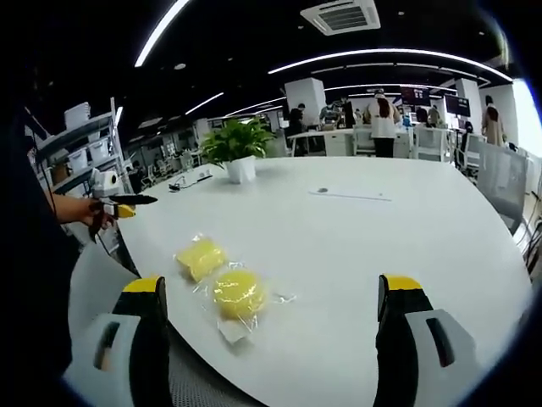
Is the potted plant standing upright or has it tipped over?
The potted plant is standing upright.

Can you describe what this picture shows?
A gripper's two jaws frame a white table in a busy office, with two yellow items in clear plastic wrapping nearby and a leafy plant in a white pot farther back.

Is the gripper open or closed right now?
It is open.

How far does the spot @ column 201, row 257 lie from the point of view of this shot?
~334 mm

